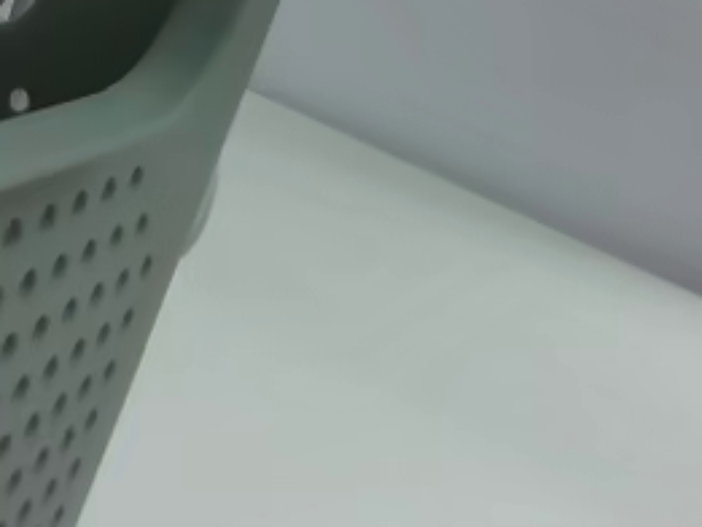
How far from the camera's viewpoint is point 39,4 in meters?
0.33

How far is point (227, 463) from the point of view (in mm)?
475

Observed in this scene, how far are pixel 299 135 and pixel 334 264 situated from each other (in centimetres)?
17.5

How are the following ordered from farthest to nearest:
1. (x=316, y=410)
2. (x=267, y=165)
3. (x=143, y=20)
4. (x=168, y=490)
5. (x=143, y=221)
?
(x=267, y=165) → (x=316, y=410) → (x=168, y=490) → (x=143, y=20) → (x=143, y=221)

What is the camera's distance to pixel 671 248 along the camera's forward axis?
841mm

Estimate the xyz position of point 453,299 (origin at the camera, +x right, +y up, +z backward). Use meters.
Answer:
(0.041, -0.015, -0.676)

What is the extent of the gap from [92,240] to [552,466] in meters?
0.34

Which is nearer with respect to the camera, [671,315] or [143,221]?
[143,221]

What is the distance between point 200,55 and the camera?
232 millimetres

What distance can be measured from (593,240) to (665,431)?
0.777 ft

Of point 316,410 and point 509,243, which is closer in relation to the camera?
point 316,410

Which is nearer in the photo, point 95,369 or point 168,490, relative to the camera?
point 95,369

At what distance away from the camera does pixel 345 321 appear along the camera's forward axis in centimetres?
61.1

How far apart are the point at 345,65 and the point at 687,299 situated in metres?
0.21

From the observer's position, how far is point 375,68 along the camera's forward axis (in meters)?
0.86

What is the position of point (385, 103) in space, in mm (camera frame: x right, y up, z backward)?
(18, 84, -860)

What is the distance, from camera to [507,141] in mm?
849

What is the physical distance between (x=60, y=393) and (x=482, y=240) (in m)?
0.52

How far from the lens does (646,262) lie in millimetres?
846

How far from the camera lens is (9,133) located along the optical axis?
0.630 feet

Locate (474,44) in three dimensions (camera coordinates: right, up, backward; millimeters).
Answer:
(62, 111, -839)

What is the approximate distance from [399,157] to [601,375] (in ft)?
0.79

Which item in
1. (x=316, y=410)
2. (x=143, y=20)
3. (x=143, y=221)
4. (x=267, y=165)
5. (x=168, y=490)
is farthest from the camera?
(x=267, y=165)
